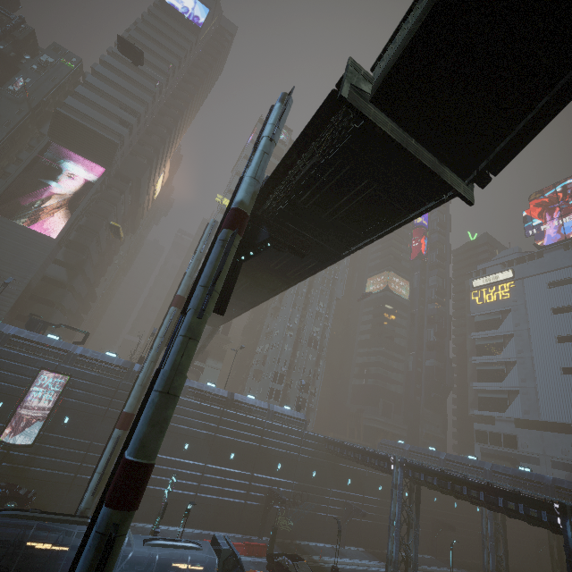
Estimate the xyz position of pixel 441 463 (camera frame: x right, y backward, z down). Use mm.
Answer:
(21625, -39656, 24599)

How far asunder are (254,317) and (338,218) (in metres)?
63.5

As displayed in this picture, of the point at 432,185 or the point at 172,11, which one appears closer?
the point at 432,185

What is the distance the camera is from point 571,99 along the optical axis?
27.1 ft

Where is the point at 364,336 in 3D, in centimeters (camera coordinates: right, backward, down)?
(2141, -7831, 1383)

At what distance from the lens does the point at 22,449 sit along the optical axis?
25969mm

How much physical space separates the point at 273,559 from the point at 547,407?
56467 millimetres

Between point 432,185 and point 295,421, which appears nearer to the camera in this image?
point 432,185

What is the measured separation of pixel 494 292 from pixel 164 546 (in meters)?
79.7

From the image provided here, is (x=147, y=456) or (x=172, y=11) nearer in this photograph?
(x=147, y=456)

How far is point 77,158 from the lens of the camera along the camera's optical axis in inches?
2330

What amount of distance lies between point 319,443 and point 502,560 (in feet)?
75.3

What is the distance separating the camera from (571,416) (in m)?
49.3

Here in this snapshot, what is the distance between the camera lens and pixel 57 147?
50562mm

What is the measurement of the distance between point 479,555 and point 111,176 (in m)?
89.8

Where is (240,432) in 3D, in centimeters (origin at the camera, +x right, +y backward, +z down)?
(-558, -3538, 1807)

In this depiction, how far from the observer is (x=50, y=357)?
95.1ft

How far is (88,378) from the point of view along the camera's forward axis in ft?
97.2

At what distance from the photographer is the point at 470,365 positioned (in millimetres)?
70312

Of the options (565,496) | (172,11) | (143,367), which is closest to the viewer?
(143,367)

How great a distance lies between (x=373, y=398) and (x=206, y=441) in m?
45.2

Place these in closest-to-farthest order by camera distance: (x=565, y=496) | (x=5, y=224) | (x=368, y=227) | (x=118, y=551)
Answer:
(x=118, y=551)
(x=368, y=227)
(x=565, y=496)
(x=5, y=224)

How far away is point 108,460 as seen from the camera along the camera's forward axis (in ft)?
58.3
